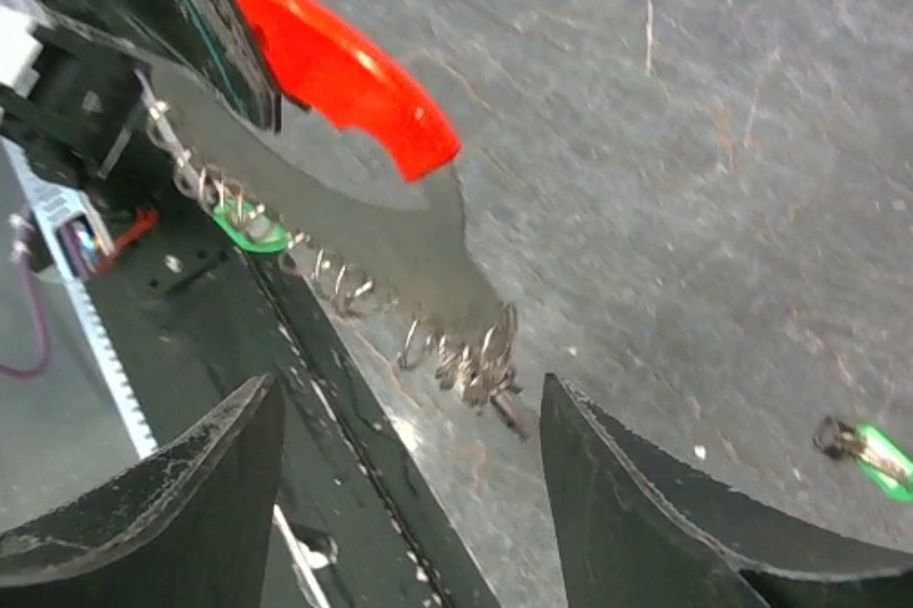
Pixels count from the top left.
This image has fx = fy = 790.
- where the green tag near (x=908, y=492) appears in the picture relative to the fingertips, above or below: Below.
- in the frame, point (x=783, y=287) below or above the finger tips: Above.
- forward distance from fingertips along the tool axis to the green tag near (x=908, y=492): 0.113 meters.
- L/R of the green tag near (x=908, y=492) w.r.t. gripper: Right.
